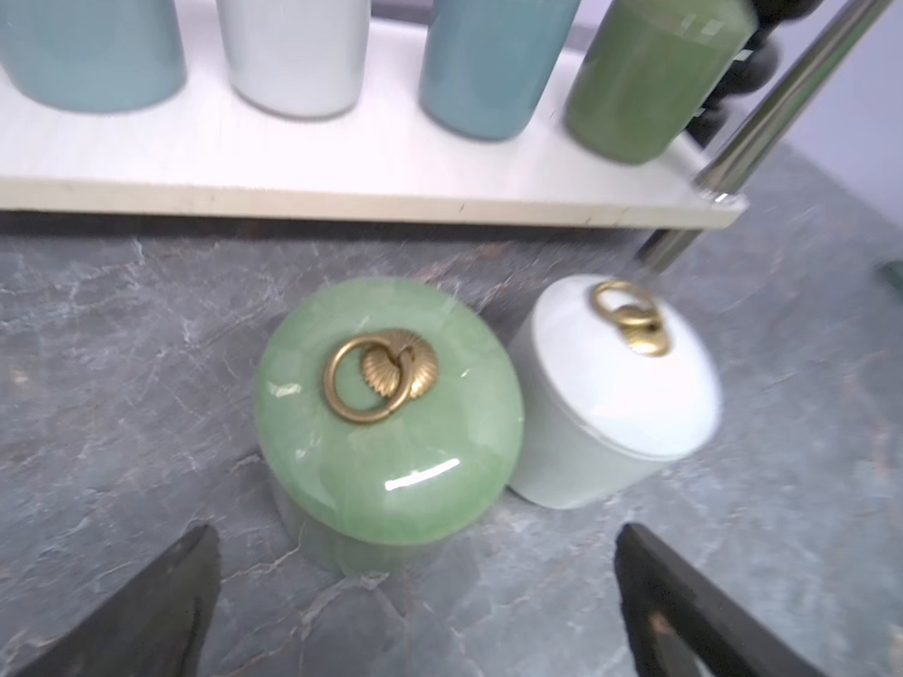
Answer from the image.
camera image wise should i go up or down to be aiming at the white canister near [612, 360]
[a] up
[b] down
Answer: a
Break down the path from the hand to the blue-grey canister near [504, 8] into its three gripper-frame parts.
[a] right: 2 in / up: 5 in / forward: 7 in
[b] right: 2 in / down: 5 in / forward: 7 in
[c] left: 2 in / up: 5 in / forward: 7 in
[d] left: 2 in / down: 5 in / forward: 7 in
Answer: a
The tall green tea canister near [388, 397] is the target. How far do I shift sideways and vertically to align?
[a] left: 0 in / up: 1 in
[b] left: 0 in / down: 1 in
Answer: a
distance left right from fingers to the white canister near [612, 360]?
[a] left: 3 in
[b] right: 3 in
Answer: b
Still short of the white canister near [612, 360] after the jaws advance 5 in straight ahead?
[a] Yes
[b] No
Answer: b
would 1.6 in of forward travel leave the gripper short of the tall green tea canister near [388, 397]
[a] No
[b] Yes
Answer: a
